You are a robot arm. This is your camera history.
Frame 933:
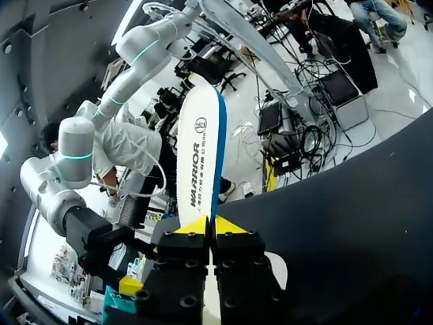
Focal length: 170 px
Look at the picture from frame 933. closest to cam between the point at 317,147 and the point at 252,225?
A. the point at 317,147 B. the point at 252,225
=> B
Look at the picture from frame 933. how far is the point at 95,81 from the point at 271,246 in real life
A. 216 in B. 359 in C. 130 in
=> A
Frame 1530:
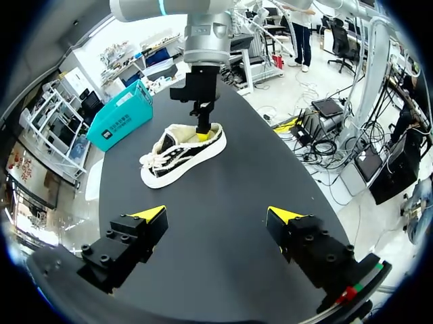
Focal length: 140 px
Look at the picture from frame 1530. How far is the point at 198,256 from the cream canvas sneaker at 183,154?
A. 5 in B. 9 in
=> B
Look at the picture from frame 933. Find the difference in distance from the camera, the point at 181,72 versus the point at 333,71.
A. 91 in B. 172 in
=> B
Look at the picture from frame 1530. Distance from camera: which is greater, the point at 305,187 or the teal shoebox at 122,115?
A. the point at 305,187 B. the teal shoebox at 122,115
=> B
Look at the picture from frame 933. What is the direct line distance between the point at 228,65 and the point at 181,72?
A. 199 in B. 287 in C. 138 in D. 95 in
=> D
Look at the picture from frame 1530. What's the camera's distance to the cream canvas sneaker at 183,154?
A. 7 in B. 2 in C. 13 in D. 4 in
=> C
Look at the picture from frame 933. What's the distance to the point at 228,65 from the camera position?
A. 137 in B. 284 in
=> A
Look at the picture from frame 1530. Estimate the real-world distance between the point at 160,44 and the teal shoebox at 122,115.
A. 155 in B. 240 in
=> A
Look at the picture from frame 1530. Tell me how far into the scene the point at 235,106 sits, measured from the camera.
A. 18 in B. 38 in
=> A
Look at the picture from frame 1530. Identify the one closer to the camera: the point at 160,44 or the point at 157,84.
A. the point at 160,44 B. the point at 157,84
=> B
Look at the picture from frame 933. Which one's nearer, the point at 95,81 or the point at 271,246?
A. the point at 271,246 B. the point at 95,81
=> A
